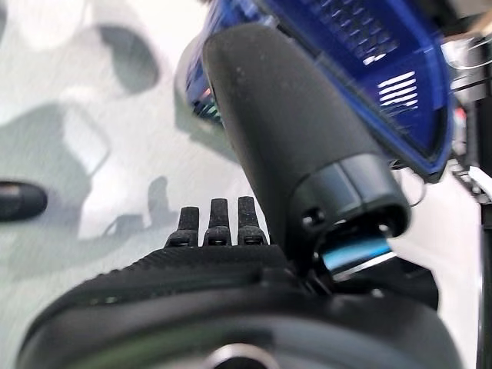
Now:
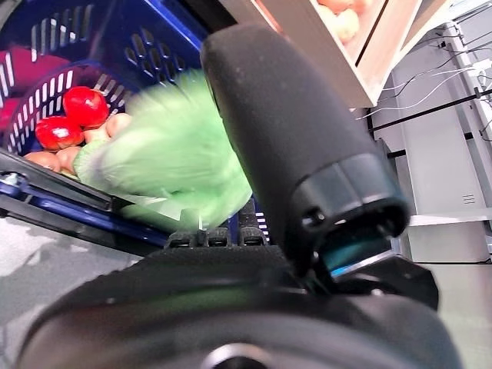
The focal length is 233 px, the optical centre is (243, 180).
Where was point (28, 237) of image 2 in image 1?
[189, 139]
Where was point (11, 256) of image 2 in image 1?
[180, 152]
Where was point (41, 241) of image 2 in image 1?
[198, 144]
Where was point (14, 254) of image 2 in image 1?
[182, 151]
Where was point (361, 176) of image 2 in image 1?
on the gripper
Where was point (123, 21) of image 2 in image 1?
out of view
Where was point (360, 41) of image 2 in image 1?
out of view
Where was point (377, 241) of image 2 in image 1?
on the gripper
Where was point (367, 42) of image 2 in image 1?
out of view
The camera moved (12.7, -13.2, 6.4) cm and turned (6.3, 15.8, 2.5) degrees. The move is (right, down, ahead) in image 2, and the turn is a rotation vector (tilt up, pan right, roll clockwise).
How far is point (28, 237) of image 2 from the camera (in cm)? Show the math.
Match in image 1: (189, 139)
Lens distortion: small
Corrected for the turn = (189, 139) rotated by (-6.3, -15.8, -2.5) degrees = (115, 166)
Disparity in x = 115 - 28 = 87 px
Pixels from centre = 115 - 243 = -128 px
Depth = (focal length * move right - pixels from centre * move ahead) / disparity = (233 * 12.7 - (-128) * 6.4) / 87 = (2959.1 - (-819.2)) / 87 = 3778.3 / 87 = 43.4 cm
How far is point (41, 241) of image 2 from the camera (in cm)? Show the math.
Match in image 1: (198, 144)
Lens distortion: small
Corrected for the turn = (198, 144) rotated by (-6.3, -15.8, -2.5) degrees = (125, 171)
Disparity in x = 125 - 41 = 84 px
Pixels from centre = 125 - 243 = -118 px
Depth = (focal length * move right - pixels from centre * move ahead) / disparity = (233 * 12.7 - (-118) * 6.4) / 84 = (2959.1 - (-755.2)) / 84 = 3714.3 / 84 = 44.2 cm
